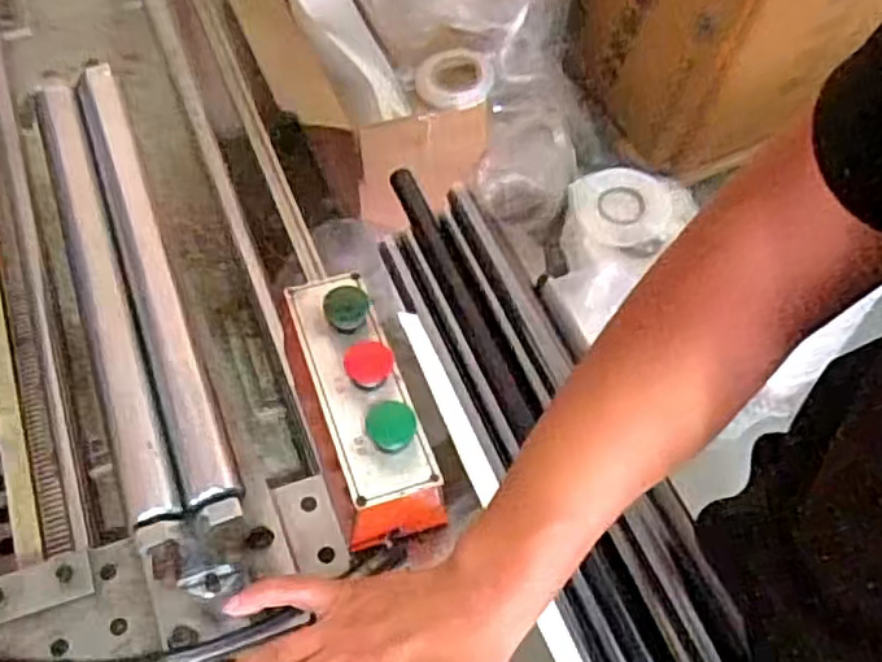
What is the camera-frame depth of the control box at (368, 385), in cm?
67.7
